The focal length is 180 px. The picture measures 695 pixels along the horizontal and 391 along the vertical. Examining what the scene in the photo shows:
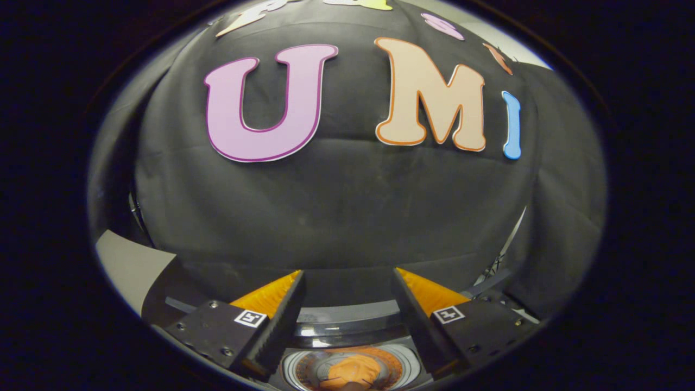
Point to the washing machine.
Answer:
(347, 314)

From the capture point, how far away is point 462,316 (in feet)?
0.188

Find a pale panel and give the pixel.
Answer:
[127, 265]

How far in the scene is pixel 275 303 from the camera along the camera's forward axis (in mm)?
87

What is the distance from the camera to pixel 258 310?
0.074 meters
